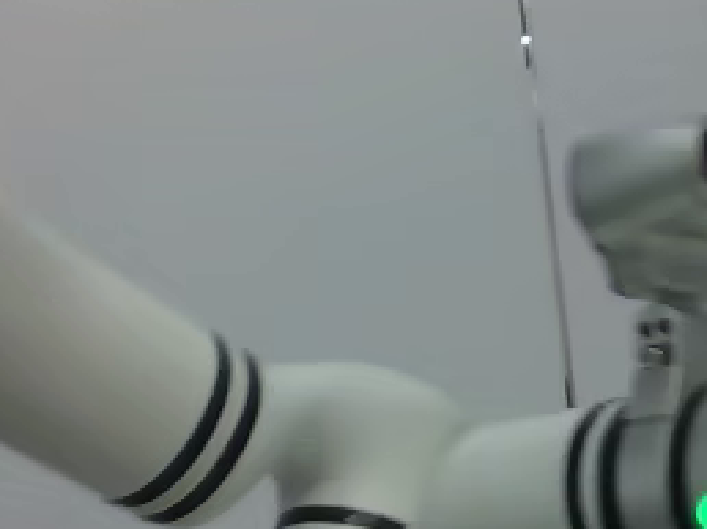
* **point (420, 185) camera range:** 81.7 cm.
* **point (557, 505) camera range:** 48.5 cm.
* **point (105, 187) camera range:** 81.2 cm.
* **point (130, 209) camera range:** 81.1 cm.
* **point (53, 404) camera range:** 46.9 cm.
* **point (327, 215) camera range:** 81.4 cm.
